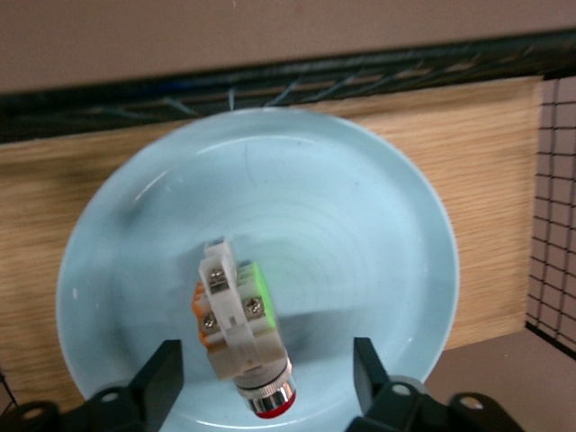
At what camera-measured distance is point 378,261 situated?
0.191 meters

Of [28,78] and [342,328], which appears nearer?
[28,78]

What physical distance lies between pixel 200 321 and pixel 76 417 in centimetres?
5.0

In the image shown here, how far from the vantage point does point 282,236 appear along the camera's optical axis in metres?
0.176

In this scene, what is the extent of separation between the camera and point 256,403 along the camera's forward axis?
159mm

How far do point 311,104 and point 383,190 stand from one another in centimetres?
5.6

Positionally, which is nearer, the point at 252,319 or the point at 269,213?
the point at 252,319

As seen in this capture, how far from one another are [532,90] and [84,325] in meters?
0.255

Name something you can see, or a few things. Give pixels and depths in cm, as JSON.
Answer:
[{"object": "plate", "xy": [342, 198], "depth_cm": 17.7}, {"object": "red button", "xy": [239, 334], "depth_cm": 14.1}]

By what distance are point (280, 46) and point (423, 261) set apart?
0.137 meters

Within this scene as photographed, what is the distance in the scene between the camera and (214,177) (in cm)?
15.8

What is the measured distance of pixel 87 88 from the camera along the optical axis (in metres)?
0.087

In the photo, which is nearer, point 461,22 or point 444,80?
point 444,80

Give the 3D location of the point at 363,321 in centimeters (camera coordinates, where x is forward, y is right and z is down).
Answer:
(20.0, 4.1, 5.8)

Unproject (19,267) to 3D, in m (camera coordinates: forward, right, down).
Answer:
(0.156, -0.123, 0.022)

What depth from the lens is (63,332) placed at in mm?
146

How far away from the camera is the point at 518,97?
18.8cm

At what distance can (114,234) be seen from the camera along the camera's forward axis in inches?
5.91
